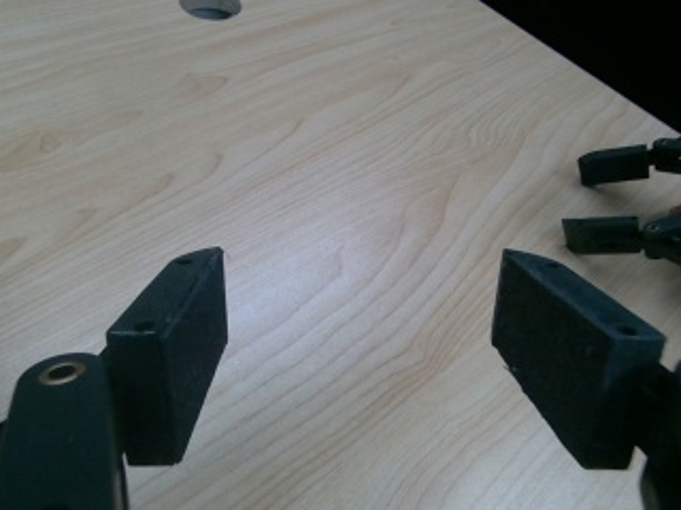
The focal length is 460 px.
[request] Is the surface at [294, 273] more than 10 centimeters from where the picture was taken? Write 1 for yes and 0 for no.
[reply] 1
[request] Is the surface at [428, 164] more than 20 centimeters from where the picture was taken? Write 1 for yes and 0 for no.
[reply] 1
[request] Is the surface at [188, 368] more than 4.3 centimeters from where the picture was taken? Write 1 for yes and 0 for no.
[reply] 1
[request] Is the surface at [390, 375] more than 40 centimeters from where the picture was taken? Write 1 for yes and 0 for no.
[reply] 0
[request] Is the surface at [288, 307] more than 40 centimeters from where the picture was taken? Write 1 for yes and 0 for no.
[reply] 0
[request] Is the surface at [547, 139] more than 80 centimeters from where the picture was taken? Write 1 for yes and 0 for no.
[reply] 0
